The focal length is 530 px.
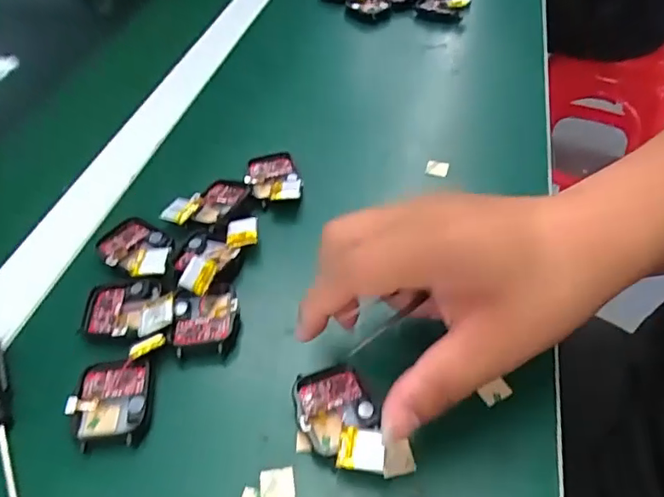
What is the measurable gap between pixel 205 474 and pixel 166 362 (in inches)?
2.48

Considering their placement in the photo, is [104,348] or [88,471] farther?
[104,348]

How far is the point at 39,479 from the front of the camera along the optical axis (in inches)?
9.65

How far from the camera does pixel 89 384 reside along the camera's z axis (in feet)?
0.892

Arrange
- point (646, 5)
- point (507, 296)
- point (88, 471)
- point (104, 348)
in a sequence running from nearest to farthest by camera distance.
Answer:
point (507, 296) → point (88, 471) → point (104, 348) → point (646, 5)

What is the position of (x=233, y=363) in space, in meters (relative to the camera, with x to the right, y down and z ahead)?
(-0.054, 0.063, 0.291)

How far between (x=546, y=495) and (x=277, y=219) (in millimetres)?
224

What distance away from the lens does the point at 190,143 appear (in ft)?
2.055

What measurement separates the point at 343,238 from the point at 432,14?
1.276 feet

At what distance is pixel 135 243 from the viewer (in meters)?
0.337

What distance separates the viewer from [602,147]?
1.502m

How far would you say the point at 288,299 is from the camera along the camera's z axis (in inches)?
12.92

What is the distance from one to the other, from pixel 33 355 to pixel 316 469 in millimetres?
170

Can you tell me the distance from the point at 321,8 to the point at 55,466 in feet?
1.667

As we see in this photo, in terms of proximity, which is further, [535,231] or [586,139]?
[586,139]

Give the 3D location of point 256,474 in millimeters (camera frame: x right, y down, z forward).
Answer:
(-35, 106, 249)

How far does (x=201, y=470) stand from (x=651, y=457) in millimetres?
239

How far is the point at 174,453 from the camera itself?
0.839 feet

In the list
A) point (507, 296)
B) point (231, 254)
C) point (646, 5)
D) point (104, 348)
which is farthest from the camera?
point (646, 5)

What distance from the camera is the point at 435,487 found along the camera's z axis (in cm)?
24.3

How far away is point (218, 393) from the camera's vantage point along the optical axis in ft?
0.909

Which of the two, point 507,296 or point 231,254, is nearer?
point 507,296

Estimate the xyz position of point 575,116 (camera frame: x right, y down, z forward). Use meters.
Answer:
(0.684, -0.371, 1.483)
